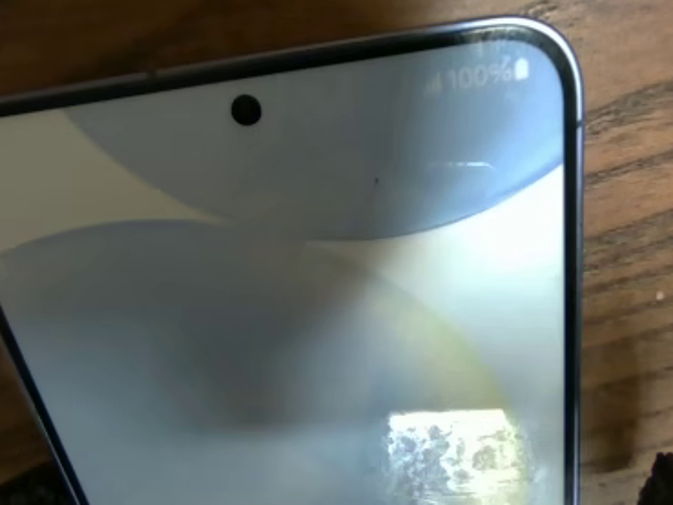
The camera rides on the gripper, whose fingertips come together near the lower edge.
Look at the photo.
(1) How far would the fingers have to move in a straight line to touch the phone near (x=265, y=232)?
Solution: around 4.6 cm
